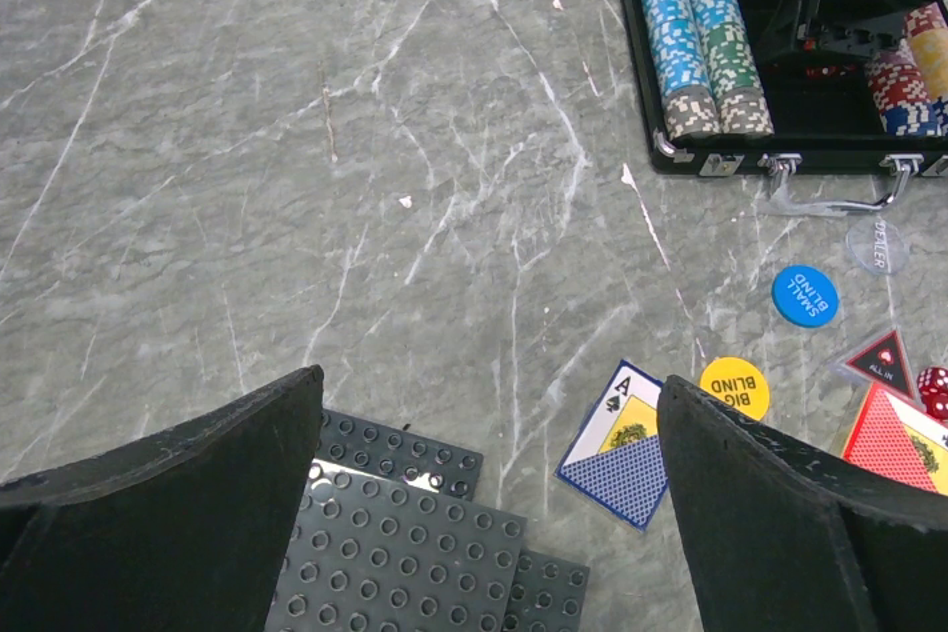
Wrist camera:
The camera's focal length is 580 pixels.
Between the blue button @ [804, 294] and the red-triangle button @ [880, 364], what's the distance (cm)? 7.2
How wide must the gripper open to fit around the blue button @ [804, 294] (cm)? 5.2
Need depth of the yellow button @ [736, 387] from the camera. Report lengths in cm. 40.1
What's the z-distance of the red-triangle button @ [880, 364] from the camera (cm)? 41.4
